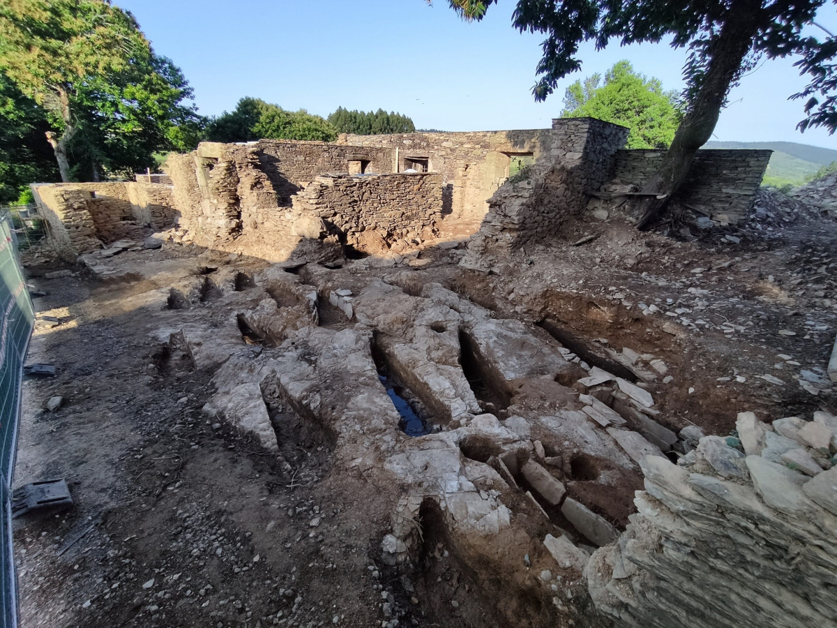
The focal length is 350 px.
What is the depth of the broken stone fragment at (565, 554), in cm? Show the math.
Opposite edges: (545, 536), (583, 568)
True span ≈ 35.6 cm
Span in pixels = √((583 − 545)² + (568 − 536)²) = 50 px
Distance = focal length × true span ÷ span in pixels = 350 × 35.6 ÷ 50 = 249.2 cm
